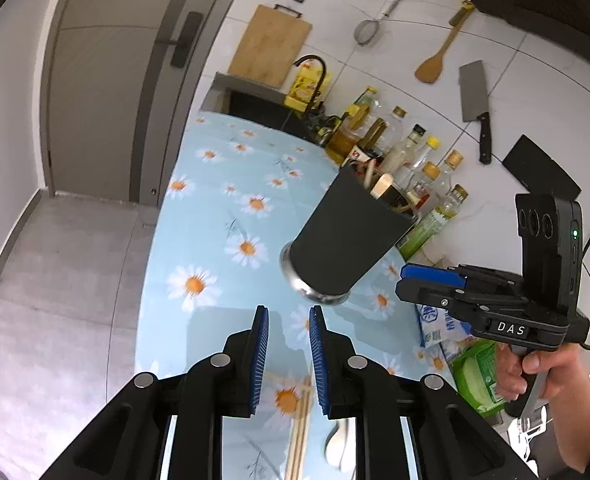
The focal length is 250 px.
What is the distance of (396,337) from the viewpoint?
0.347 metres

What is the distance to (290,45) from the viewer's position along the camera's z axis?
0.865m

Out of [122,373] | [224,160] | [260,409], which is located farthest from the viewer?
[122,373]

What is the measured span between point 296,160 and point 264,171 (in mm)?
147

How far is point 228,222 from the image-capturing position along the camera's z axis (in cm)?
35.8

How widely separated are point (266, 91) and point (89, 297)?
126.2 cm

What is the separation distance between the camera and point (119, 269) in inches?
40.98

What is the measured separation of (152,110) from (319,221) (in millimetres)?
1164

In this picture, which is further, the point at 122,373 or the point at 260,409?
the point at 122,373

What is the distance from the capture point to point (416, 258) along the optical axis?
18.67 inches

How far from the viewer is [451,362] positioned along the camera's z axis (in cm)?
35.6

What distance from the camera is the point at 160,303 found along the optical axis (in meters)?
0.229

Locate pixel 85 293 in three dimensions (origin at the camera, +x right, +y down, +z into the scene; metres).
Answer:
(-0.993, 0.242, 0.869)

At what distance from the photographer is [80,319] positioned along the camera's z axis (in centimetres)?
78.2

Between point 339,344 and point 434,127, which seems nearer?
point 339,344

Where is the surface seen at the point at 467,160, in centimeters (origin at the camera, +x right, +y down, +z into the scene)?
(38.6, -18.2, 44.6)

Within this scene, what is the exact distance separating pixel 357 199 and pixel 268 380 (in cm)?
20.4

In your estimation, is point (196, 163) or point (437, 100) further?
point (437, 100)

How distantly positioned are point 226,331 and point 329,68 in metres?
1.198

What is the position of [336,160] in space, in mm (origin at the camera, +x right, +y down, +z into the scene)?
(128, -248, 752)

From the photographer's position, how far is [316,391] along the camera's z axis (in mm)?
236

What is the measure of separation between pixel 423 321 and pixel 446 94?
0.567m

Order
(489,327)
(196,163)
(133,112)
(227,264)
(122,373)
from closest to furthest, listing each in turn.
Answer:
(489,327), (227,264), (196,163), (122,373), (133,112)
